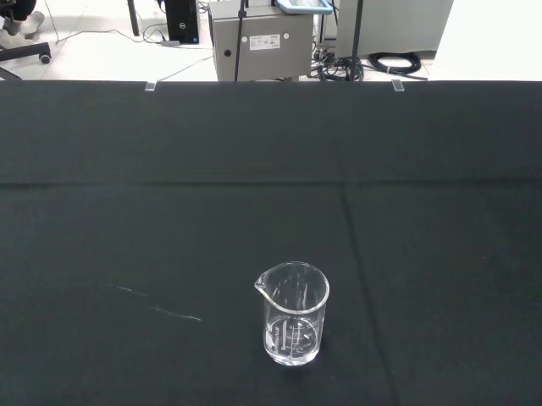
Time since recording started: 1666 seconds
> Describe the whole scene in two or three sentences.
A clear glass vessel with a pouring lip stands on a broad surface covered in black cloth, which has creases and a few pale marks. Beyond the far edge, there is a bright floor with grey boxy equipment, loose cables and part of a wheeled chair.
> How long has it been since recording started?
1666 seconds
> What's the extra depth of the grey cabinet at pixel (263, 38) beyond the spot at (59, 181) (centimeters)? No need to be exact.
119
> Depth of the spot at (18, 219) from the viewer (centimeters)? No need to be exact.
73
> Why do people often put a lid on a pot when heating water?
The lid keeps heat in, so the water boils sooner.
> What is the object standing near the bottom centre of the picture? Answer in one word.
Beaker
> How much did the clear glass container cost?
Can't tell from the photo.
